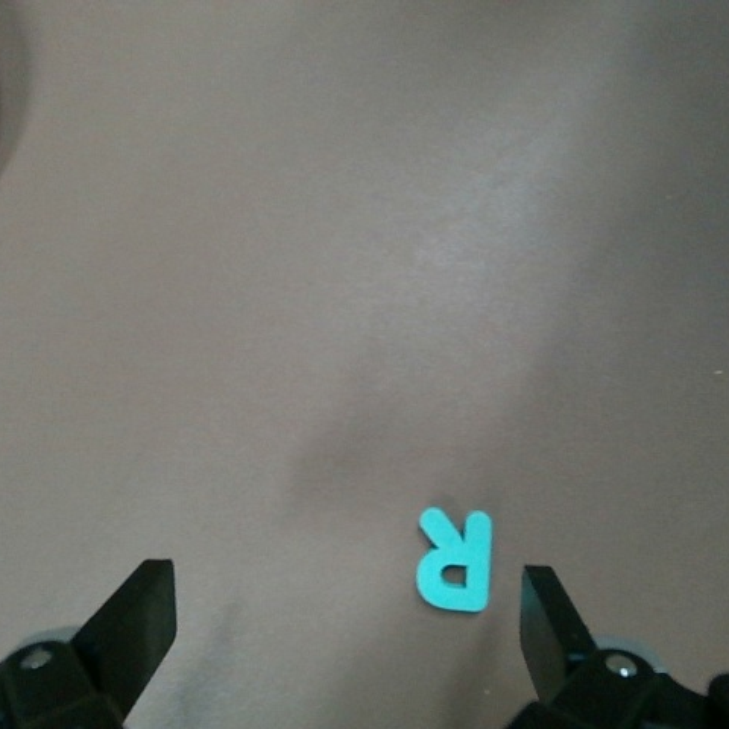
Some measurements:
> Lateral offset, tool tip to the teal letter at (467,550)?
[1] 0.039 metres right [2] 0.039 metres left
1
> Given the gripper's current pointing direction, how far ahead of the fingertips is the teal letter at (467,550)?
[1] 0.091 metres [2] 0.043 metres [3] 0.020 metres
2
